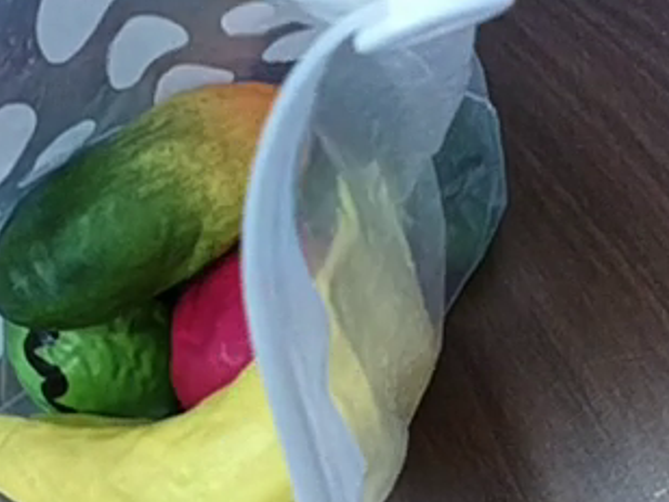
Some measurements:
In the depth comparison of the spot at column 522, row 414 and the spot at column 53, row 470, the closer one is the spot at column 53, row 470.
In this image, the depth of the spot at column 488, row 271 is roughly 285 mm.
A string stretched from the spot at column 488, row 271 to the spot at column 522, row 414 would measure 58 mm.
The camera depth at the spot at column 191, row 146 is 217 mm.
From where the picture was taken, the spot at column 598, row 278 is about 270 mm away.
The depth of the spot at column 468, row 457 is 265 mm.
The spot at column 585, row 50 lies at roughly 301 mm from the camera.
